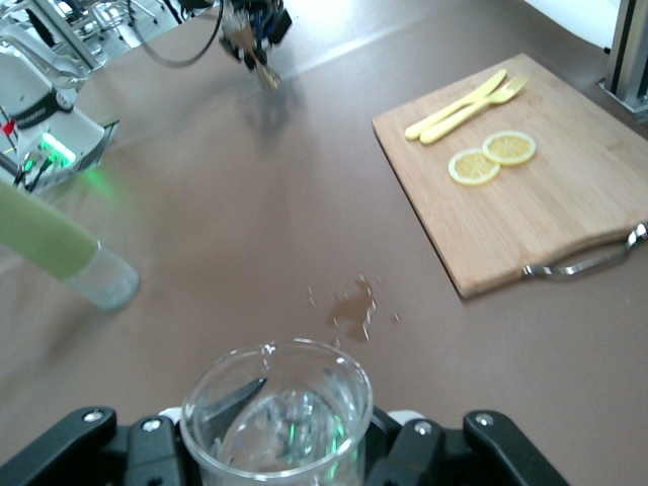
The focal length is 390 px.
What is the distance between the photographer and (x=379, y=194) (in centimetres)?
52.0

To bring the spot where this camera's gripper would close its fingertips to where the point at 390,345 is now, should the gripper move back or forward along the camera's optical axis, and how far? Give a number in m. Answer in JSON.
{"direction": "forward", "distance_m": 0.223}

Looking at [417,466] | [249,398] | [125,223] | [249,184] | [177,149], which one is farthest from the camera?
[177,149]

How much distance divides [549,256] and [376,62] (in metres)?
0.53

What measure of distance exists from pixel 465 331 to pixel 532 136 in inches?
10.14

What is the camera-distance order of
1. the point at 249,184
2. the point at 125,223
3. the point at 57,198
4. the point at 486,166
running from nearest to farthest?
the point at 486,166 → the point at 249,184 → the point at 125,223 → the point at 57,198

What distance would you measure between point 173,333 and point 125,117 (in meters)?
0.77

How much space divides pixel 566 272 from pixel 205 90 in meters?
0.88

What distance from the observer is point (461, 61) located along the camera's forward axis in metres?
0.64

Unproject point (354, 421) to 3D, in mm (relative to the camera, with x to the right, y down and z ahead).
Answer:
(8, 52, 115)

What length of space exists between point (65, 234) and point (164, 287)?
142mm

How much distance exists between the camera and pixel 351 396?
133 millimetres

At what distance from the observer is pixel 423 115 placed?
55.8 cm

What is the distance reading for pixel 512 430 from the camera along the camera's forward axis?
0.10 m

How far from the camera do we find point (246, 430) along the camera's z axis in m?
0.12

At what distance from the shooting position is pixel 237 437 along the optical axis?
0.375 feet

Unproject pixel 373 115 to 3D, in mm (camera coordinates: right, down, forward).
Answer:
(76, -210, 635)

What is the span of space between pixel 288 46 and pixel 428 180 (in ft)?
2.10

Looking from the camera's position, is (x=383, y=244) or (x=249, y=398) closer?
(x=249, y=398)

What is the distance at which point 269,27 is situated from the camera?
0.71 m

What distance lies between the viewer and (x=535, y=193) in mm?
412

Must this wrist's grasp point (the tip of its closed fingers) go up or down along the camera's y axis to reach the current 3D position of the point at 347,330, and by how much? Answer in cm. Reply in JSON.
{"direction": "down", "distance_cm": 3.1}

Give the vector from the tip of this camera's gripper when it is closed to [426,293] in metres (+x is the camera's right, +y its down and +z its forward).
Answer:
(0.115, -0.010, 0.244)

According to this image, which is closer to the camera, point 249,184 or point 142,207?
point 249,184

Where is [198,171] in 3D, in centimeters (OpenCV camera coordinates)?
(-23.6, -13.6, 72.3)

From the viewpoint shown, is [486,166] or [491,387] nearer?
[491,387]

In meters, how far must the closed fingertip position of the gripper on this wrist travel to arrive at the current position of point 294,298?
0.30
